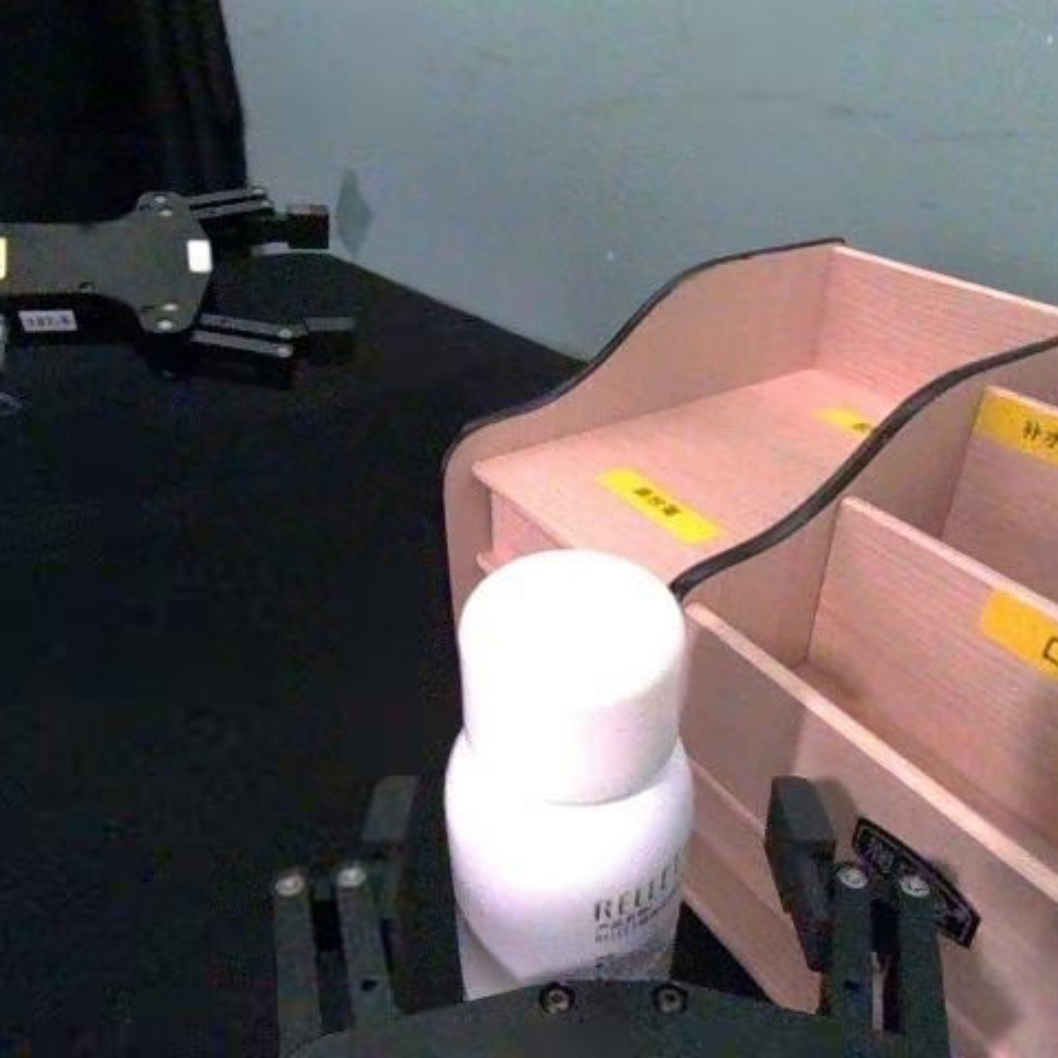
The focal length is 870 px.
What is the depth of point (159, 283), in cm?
32.5
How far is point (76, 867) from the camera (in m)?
0.26
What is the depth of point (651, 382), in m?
0.33
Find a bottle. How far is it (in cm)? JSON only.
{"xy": [567, 770], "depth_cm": 12.8}
